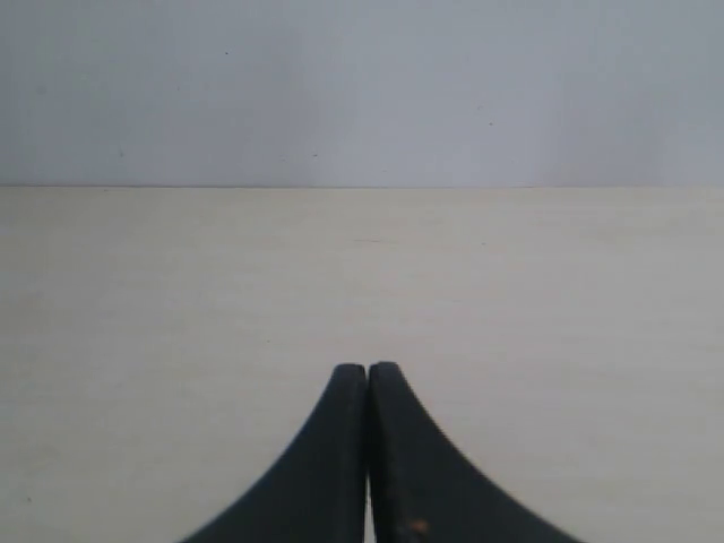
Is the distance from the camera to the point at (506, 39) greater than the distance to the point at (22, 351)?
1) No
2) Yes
2
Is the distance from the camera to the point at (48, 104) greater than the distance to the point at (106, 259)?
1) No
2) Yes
2
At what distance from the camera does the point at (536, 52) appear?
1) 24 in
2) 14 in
1
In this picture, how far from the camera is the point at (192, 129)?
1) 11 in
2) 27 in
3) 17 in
2
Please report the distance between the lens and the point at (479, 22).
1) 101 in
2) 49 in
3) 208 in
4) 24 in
4
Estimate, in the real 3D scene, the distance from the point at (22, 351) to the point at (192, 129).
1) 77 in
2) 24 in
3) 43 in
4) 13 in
4
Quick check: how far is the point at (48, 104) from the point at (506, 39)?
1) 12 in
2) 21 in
2
